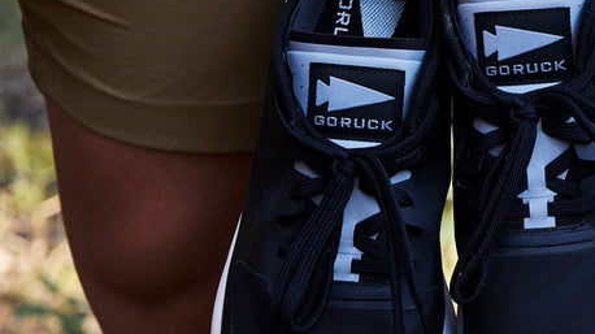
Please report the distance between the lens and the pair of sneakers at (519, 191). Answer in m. Depth: 0.758 meters.
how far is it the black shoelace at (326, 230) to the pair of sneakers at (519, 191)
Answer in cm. Estimated: 8.4 centimeters.
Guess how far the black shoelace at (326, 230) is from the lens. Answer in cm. 74.1 centimeters.
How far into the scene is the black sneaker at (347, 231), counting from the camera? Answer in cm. It's 75.6 centimeters away.
